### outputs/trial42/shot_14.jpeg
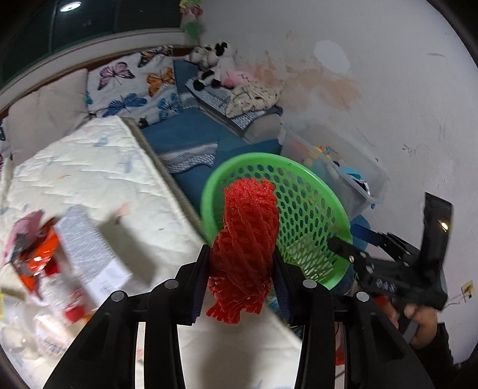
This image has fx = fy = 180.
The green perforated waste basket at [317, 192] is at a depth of 35.8 cm.
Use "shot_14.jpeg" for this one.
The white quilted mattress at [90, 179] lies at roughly 24.0 cm from the camera.
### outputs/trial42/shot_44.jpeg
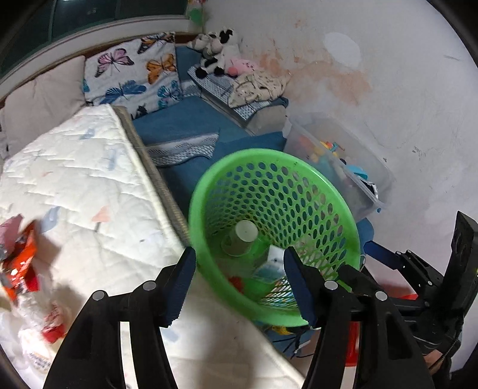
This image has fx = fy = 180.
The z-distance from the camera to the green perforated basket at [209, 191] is 23.3 cm.
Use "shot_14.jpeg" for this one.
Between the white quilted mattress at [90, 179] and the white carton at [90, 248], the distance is 19.1 cm.
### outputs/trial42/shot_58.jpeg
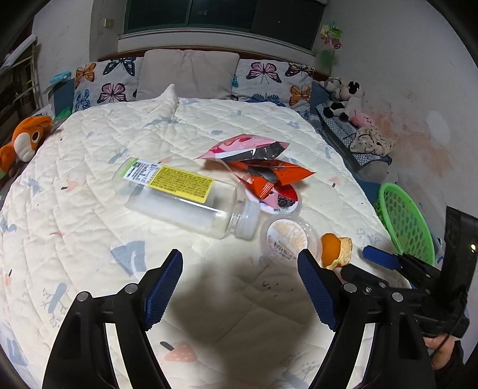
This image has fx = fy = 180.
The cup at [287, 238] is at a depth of 19.1 cm.
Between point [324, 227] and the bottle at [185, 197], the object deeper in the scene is point [324, 227].
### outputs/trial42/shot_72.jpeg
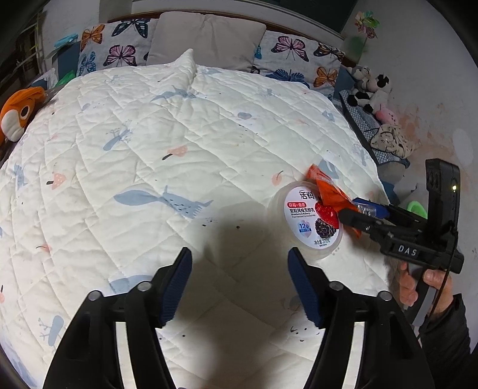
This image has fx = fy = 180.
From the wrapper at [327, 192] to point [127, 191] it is 21.0 cm.
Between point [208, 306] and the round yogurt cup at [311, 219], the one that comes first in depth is point [208, 306].
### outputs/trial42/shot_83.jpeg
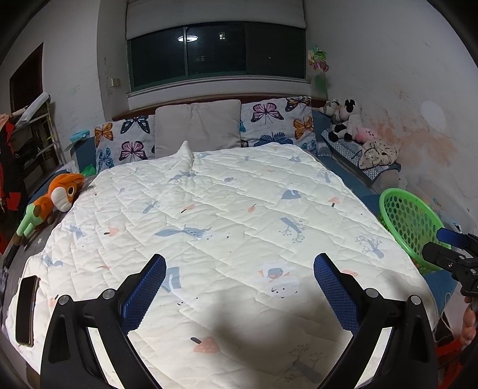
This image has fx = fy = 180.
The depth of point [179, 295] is 21.3 cm.
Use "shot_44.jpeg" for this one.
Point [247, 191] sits 36.0 cm from the camera.
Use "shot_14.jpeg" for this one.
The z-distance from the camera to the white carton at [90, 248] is 12.0 cm.
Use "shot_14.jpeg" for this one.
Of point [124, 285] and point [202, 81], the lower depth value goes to point [124, 285].
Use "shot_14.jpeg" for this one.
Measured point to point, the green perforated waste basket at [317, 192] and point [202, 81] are 106.3 cm apart.
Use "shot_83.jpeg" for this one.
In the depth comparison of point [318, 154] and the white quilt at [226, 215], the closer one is the white quilt at [226, 215].
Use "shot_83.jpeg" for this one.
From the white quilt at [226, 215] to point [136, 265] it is 18.2 cm.
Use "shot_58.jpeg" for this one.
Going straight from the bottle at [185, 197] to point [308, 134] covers 39.5 cm.
